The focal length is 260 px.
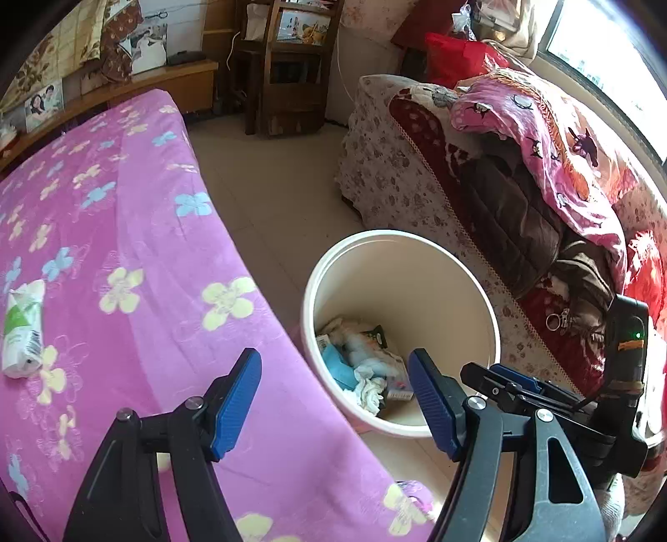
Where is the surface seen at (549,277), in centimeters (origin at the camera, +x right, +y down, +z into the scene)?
(43.1, -1.8, 37.5)

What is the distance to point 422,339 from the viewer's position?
446 mm

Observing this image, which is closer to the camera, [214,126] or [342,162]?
[342,162]

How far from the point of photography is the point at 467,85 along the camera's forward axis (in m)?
0.48

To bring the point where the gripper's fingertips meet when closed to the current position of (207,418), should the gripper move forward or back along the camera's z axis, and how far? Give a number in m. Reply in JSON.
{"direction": "back", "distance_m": 0.063}

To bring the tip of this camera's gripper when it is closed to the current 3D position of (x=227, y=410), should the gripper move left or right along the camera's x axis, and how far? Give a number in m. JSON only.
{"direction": "left", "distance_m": 0.035}

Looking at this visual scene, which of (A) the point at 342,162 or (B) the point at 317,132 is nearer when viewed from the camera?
(A) the point at 342,162

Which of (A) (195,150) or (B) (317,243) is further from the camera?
(A) (195,150)

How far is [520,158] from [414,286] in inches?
13.15

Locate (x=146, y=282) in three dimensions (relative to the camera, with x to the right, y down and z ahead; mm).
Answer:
(-126, -3, 139)

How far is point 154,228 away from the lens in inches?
6.41

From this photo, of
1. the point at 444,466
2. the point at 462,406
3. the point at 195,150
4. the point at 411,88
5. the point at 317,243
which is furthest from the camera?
the point at 195,150

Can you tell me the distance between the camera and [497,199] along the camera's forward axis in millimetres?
386

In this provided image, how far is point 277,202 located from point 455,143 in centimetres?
61.5

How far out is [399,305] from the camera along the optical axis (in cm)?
44.6

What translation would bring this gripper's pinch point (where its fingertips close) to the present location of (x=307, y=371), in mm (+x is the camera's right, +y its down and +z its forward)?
(-14, 14, 11)

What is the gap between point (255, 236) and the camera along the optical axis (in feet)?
2.47

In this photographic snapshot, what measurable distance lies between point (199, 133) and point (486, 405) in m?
1.49

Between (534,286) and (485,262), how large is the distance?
121 mm

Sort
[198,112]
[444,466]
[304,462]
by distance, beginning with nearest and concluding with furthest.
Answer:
[304,462] < [444,466] < [198,112]

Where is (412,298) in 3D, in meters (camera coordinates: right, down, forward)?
(0.135, 0.021, 0.422)

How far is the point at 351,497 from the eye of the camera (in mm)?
102

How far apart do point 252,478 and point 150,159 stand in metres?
0.31

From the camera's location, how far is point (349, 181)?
2.692 feet

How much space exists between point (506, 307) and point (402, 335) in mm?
250

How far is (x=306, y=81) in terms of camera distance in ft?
3.39

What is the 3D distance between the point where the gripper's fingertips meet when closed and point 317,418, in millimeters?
37
